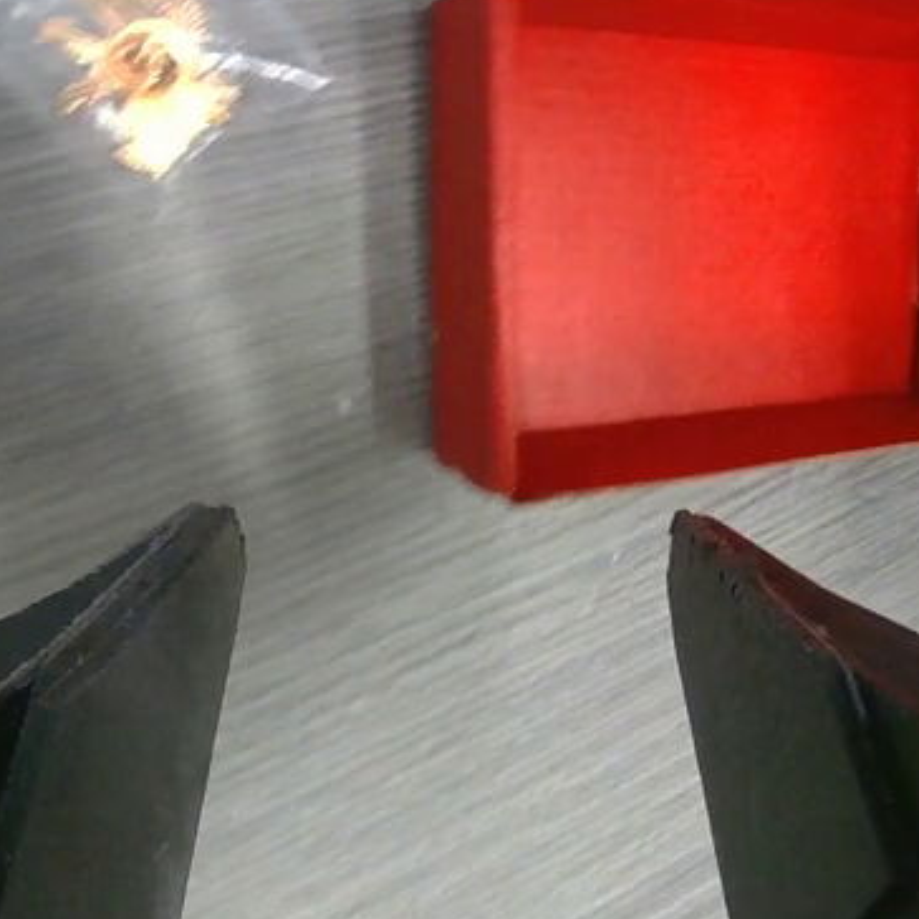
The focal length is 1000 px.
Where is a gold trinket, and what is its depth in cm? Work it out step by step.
Location: (150, 64)
Edge pixels: (100, 101), (201, 0)
Apparent span = √((201 - 100)² + (101 - 0)²) = 143 px
Physical span ≈ 2.2 cm
Depth = focal length × physical span / apparent span = 1000 × 2.2 / 143 = 15.4 cm
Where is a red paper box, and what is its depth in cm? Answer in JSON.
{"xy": [738, 147], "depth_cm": 20.1}
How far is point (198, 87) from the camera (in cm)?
15.2
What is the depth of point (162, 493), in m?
0.163
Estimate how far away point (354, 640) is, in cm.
18.4
